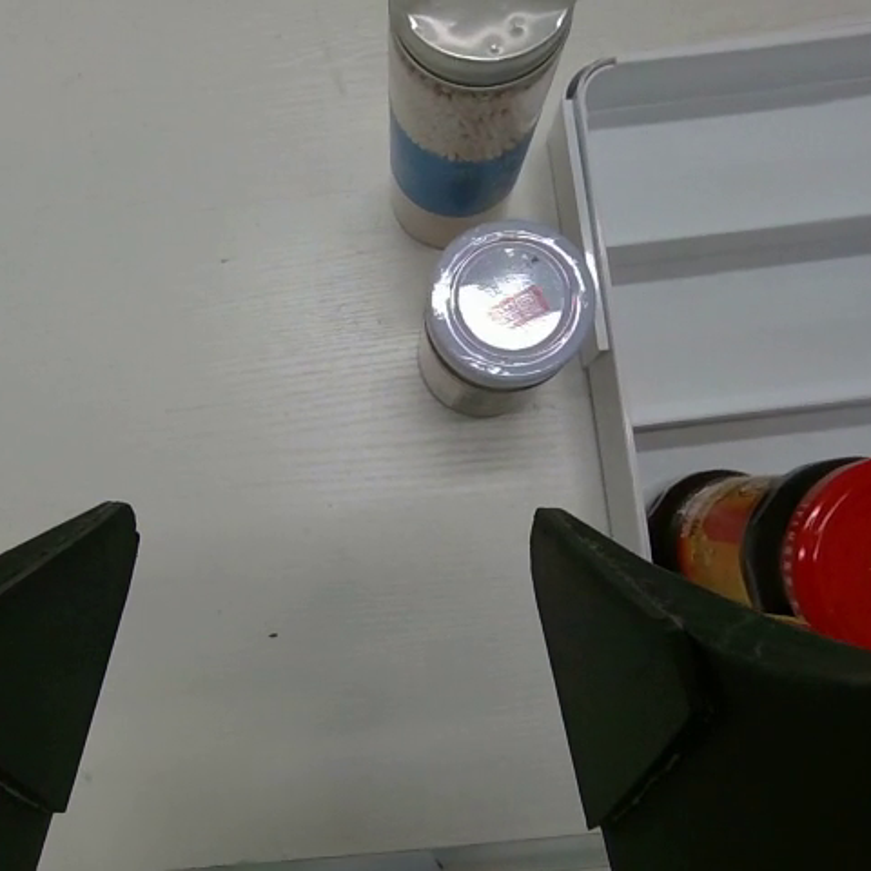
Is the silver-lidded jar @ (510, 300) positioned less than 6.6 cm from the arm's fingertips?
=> Nope.
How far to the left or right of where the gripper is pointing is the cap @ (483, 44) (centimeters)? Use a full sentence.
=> The off-center distance of the cap @ (483, 44) from the gripper centerline is 4.3 cm to the right.
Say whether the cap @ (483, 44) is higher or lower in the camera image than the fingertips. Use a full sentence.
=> The cap @ (483, 44) is higher in the camera image.
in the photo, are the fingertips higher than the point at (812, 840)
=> Yep.
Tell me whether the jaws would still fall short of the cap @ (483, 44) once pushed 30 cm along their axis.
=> Nope.
